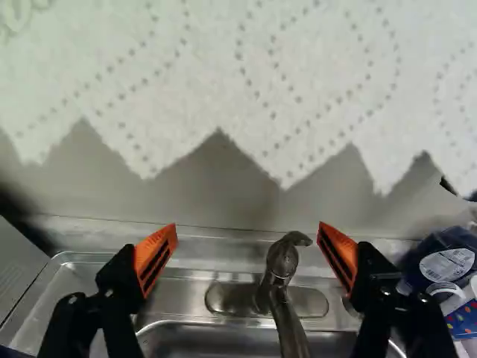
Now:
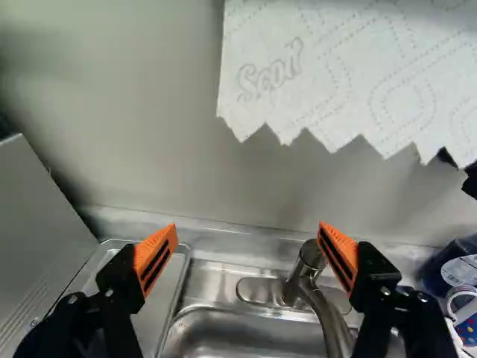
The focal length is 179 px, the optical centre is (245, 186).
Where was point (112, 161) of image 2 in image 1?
[48, 164]
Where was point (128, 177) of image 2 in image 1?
[70, 181]
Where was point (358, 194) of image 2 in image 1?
[330, 190]
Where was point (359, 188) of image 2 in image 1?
[331, 184]
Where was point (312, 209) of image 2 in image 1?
[284, 209]
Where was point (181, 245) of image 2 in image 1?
hidden
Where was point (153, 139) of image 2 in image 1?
[88, 137]
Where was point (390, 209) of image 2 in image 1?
[365, 204]
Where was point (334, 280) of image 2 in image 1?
[311, 280]
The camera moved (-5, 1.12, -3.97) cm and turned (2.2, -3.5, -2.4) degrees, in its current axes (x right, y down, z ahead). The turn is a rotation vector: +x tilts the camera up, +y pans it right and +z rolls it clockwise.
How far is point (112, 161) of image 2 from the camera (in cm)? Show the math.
In image 1: (48, 164)
Lens distortion: too large to triangulate
Depth by eye ≈ 36.2 cm
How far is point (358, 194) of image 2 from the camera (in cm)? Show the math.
In image 1: (330, 190)
Lens distortion: small
With the camera's turn undone = (330, 190) rotated by (-2.2, 3.5, 2.4) degrees = (344, 201)
Parallax in x = 344 - 358 = -14 px
Pixels from centre = 344 - 245 = 99 px
Depth = (focal length * move right - pixels from centre * move ahead) / parallax = (179 * (-5) - 99 * (-3.97)) / (-14) = (-895 - (-393.03)) / (-14) = -501.97 / (-14) = 35.9 cm
